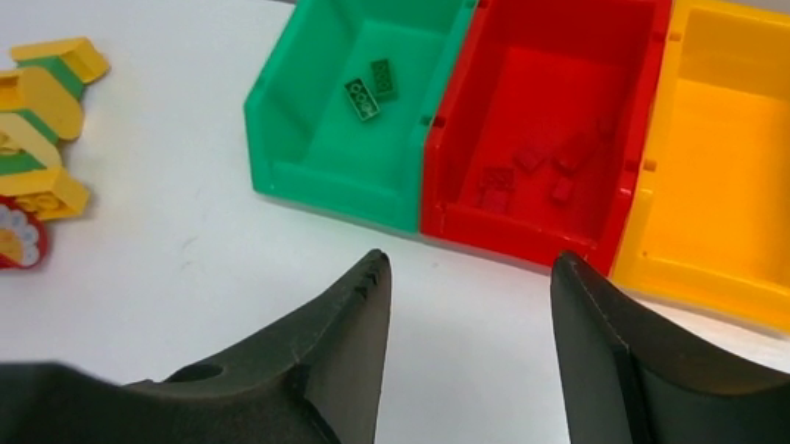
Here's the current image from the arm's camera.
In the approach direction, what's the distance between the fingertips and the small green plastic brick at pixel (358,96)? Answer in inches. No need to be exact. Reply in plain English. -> Counting only the direction the gripper points, the small green plastic brick at pixel (358,96) is ahead of the jaw tips by 10 inches.
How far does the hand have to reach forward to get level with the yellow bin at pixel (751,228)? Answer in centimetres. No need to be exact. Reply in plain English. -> Along the gripper's pointing direction, the yellow bin at pixel (751,228) lies ahead of the fingertips by 14 centimetres.
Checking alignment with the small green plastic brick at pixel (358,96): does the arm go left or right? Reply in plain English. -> Compared with the jaws, the small green plastic brick at pixel (358,96) is off to the left.
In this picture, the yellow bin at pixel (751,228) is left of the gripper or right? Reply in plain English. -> Horizontally, the yellow bin at pixel (751,228) is offset from the gripper to the right.
